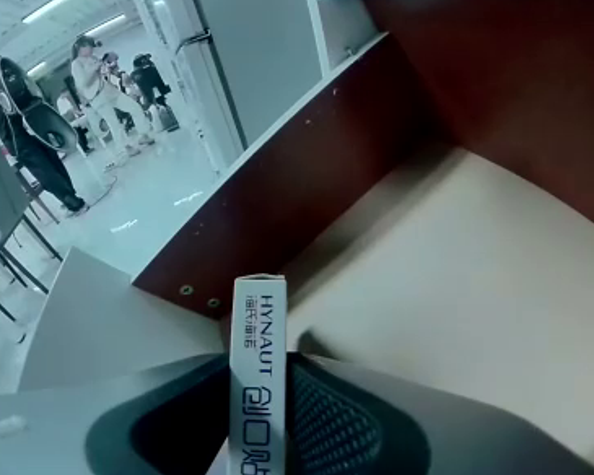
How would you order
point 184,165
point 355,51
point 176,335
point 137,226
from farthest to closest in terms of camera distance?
point 184,165 → point 137,226 → point 176,335 → point 355,51

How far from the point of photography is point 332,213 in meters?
0.21

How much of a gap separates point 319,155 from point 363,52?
76mm

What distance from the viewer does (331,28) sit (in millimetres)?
133

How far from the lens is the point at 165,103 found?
294.6 centimetres

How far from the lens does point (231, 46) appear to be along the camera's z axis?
0.40 meters

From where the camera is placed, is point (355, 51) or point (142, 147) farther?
point (142, 147)

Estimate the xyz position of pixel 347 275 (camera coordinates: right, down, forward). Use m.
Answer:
(0.038, 0.029, 0.183)

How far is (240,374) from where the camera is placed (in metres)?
0.10

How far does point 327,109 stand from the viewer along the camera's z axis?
15.3 cm

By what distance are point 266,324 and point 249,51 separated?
528mm

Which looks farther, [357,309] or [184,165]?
[184,165]

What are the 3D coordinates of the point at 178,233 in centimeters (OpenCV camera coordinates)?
(-8.7, -0.3, 16.7)

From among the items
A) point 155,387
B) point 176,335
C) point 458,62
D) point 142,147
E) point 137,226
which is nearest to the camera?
point 155,387

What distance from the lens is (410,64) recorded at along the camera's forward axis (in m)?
0.15

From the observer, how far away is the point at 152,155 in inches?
92.79

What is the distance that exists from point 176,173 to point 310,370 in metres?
2.12

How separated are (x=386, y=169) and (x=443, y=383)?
0.523 ft

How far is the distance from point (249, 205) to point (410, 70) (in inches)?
6.05

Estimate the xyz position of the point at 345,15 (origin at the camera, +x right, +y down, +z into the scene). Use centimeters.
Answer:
(3.7, -14.6, 13.0)

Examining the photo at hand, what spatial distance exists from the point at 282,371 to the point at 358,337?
0.07m

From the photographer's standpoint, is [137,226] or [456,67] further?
[137,226]

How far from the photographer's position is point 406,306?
0.488 ft
